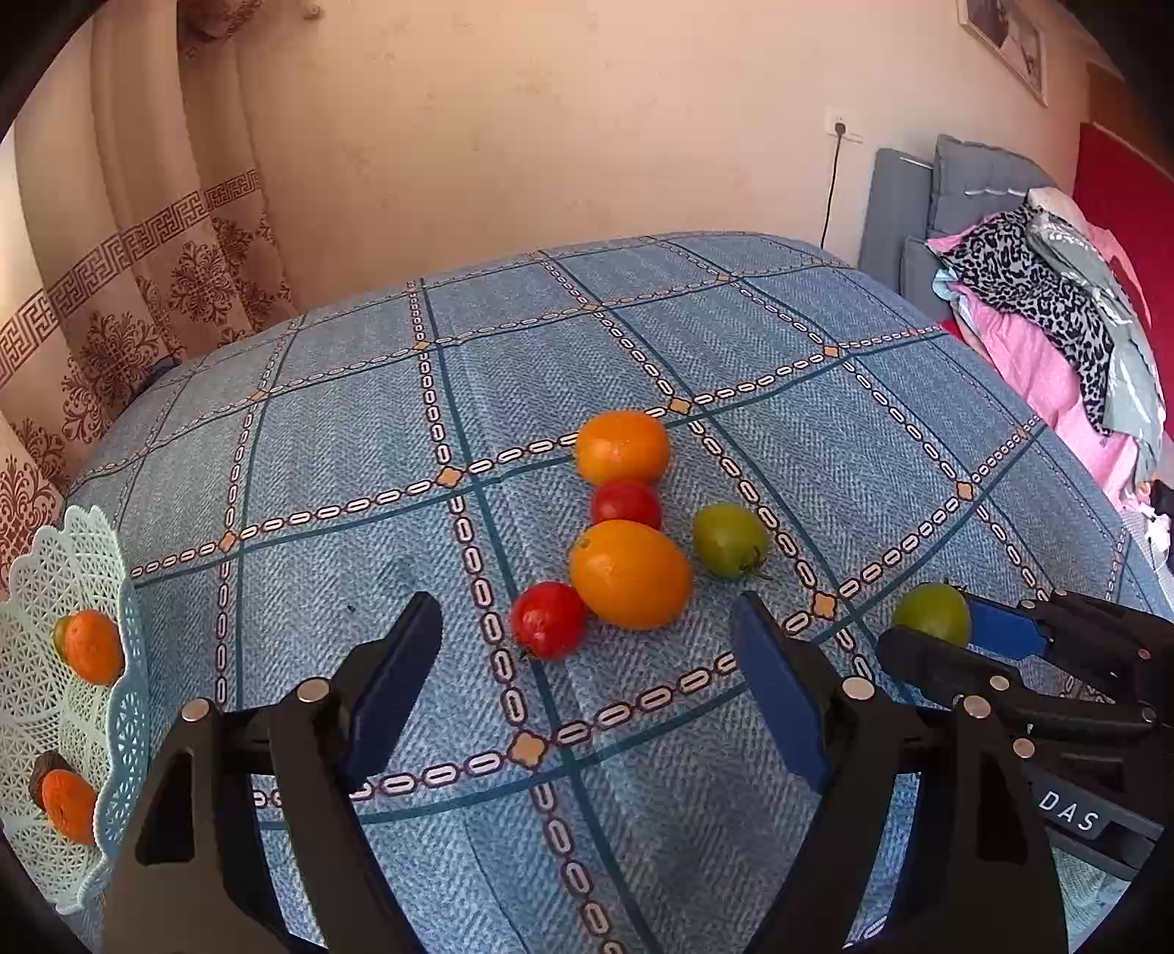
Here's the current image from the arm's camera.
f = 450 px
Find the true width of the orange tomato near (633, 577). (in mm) Around 42 millimeters
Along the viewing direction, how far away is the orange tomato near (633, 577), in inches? Around 5 inches
